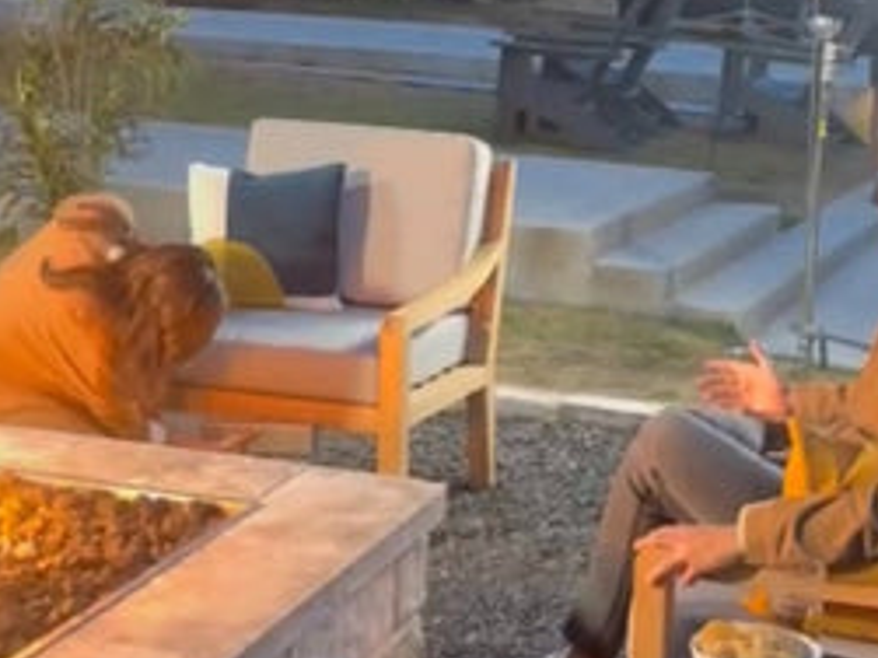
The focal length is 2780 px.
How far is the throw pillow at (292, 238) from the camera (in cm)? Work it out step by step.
Edges: (303, 168), (303, 298)
Actual size ~ 30.9 cm
Size in the image = 298 - 168 = 130 px
Depth = focal length * actual size / size in the image = 2780 * 30.9 / 130 = 660.8 cm
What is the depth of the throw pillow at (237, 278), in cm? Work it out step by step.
Edges: (200, 246), (284, 305)
Actual size ~ 23.9 cm
Size in the image = sqrt((284 - 200)**2 + (305 - 246)**2) = 103 px
Depth = focal length * actual size / size in the image = 2780 * 23.9 / 103 = 645.1 cm
